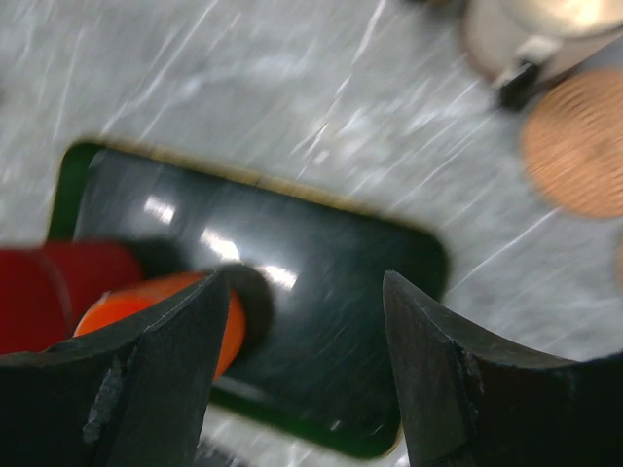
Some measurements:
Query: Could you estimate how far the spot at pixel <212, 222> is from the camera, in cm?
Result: ~30.9 centimeters
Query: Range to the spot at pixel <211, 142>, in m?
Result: ~0.308 meters
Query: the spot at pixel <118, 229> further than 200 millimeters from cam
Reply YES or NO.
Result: YES
